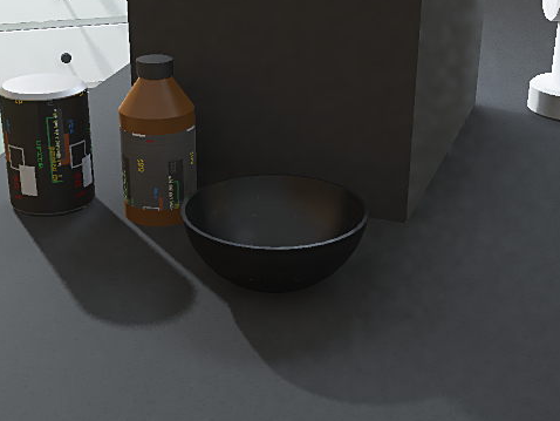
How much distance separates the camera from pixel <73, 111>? I'd say 28.3 in.
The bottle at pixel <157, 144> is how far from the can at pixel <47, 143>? Somewhere around 3.7 in.
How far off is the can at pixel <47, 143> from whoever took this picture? 28.1 in or so.
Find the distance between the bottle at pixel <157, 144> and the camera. It's roughly 27.6 in from the lens.
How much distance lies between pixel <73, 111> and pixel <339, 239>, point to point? They're about 10.7 in apart.
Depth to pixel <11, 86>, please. It's 28.4 in away.
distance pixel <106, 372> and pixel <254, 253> Roughly 4.8 in.
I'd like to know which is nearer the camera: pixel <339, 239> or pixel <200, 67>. I'd say pixel <339, 239>.
